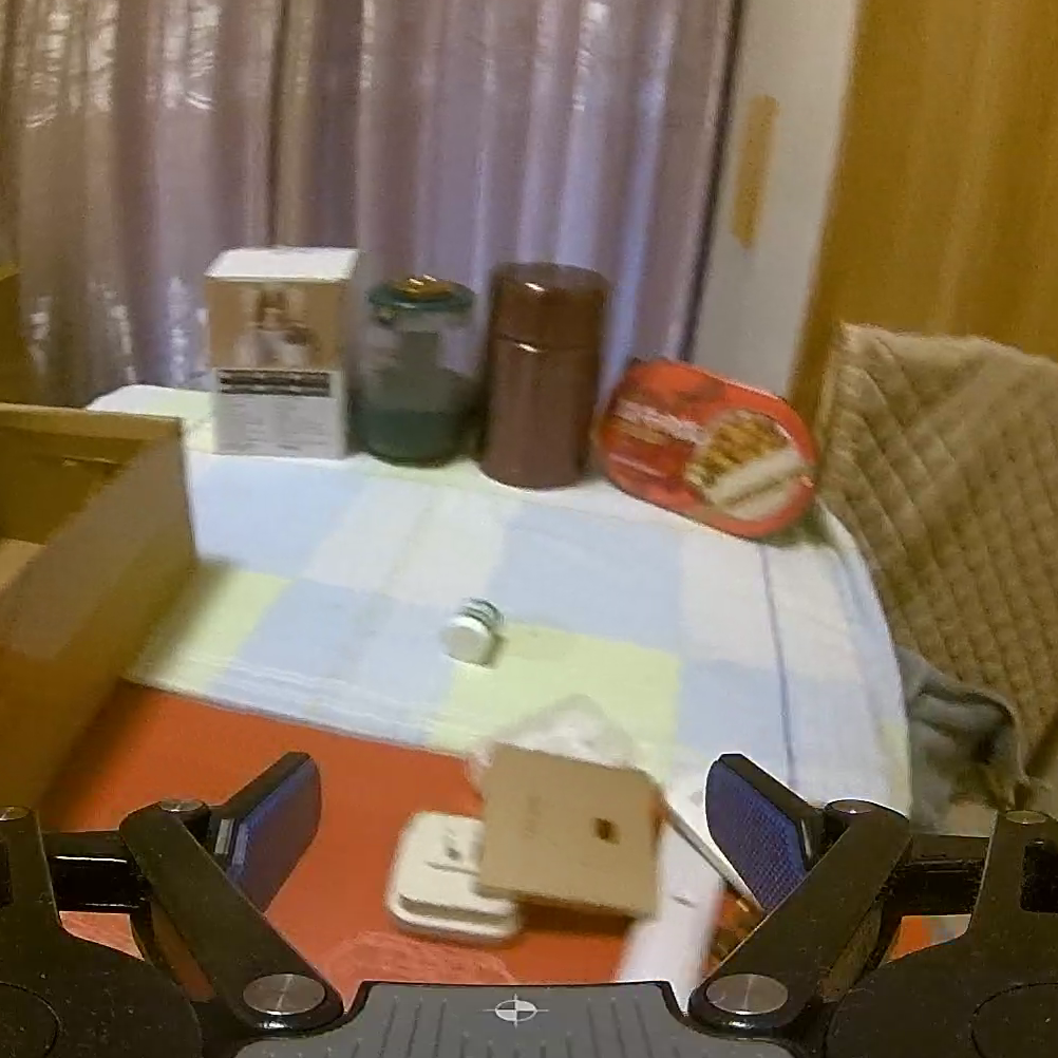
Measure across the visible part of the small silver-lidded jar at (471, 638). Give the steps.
Actual span ≈ 4.3 cm
Edges: (460, 661), (489, 603)
Span in the image = sqrt((489 - 460)^2 + (661 - 603)^2) = 65 px
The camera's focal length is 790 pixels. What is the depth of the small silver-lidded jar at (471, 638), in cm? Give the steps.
Distance from the camera = focal length * actual span / span in the image = 790 * 4.3 / 65 = 52.3 cm
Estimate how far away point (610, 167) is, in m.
1.374
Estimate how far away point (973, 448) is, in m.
0.698
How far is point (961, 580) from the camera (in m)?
0.761
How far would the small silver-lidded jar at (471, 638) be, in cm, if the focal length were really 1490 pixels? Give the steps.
Distance from the camera = focal length * actual span / span in the image = 1490 * 4.3 / 65 = 98.6 cm
